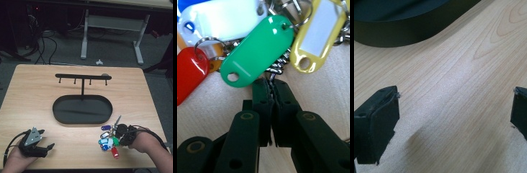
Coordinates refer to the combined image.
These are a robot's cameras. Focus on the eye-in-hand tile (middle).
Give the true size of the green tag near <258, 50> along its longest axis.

51 mm

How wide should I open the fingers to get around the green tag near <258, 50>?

21 mm

